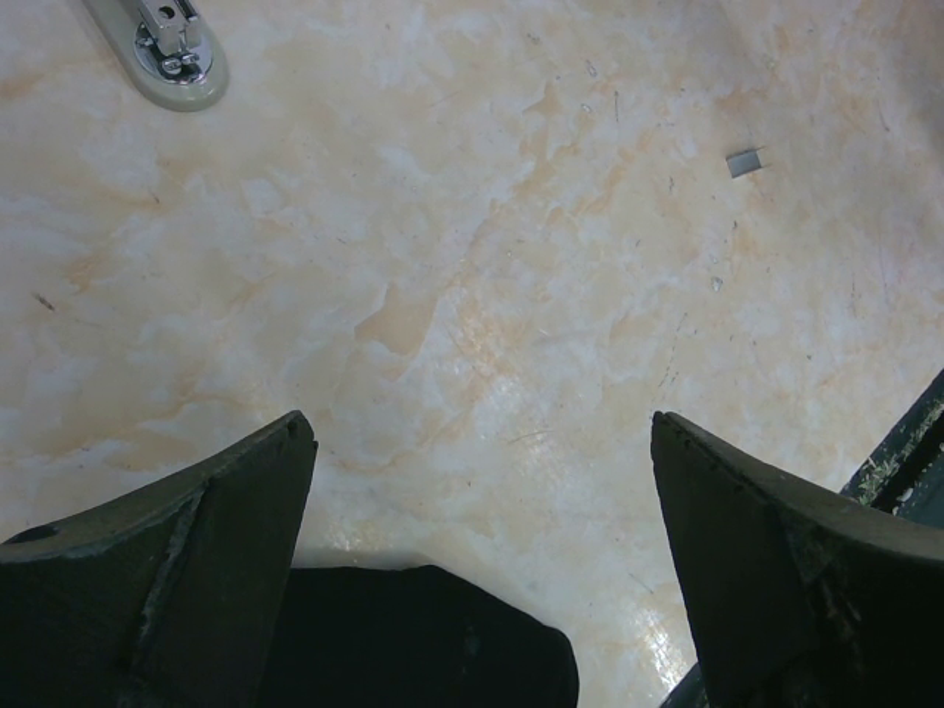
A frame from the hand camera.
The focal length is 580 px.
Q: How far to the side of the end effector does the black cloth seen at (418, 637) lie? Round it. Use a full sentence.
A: In the left-right direction, the black cloth seen at (418, 637) is displaced from the claw by 0.03 m left.
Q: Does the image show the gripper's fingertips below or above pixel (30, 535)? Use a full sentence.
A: In the image, the gripper's fingertips are above pixel (30, 535).
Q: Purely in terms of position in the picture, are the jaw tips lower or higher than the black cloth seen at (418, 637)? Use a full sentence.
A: The jaw tips are higher in the picture.
